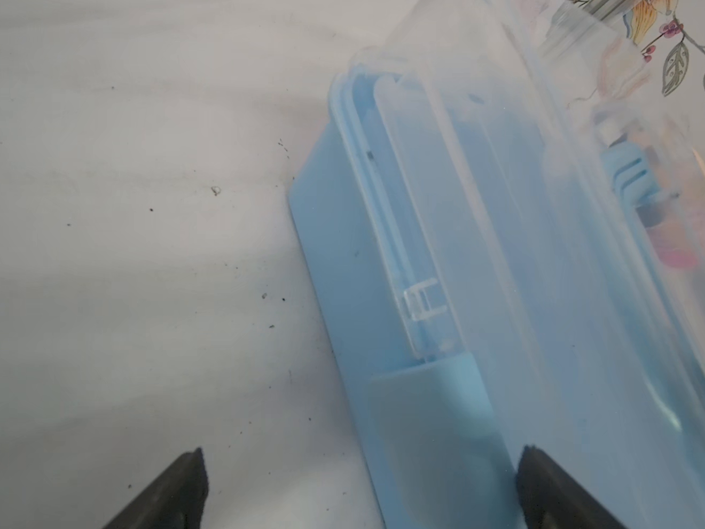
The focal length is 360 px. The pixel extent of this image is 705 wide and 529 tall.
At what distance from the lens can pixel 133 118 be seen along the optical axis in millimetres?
163

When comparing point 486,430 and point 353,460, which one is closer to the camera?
point 486,430

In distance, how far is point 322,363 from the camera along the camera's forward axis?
0.172 m

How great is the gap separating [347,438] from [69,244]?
134 millimetres

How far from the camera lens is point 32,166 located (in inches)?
5.42

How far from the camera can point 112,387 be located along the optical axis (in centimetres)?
12.9

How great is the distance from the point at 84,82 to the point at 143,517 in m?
0.164

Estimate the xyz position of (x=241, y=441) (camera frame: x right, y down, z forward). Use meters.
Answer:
(-0.044, 0.066, 0.144)

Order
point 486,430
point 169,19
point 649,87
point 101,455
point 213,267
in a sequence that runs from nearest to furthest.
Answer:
1. point 486,430
2. point 101,455
3. point 213,267
4. point 169,19
5. point 649,87

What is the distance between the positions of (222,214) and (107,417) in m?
0.087

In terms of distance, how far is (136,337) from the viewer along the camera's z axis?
13.7 centimetres

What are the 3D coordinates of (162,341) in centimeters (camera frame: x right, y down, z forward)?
(-7.3, 2.8, 14.1)

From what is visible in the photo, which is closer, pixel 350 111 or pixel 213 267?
pixel 350 111

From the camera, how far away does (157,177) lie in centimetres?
16.0

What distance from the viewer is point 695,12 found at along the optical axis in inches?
20.42

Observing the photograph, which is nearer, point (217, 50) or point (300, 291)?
point (300, 291)

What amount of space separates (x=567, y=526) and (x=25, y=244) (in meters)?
0.178

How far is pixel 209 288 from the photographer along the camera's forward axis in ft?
0.512

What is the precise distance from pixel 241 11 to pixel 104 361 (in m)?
0.196

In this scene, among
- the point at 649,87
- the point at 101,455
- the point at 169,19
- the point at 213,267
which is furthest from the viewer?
the point at 649,87

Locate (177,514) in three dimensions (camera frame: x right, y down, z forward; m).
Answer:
(-0.040, 0.053, 0.082)

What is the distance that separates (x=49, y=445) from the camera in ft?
0.381
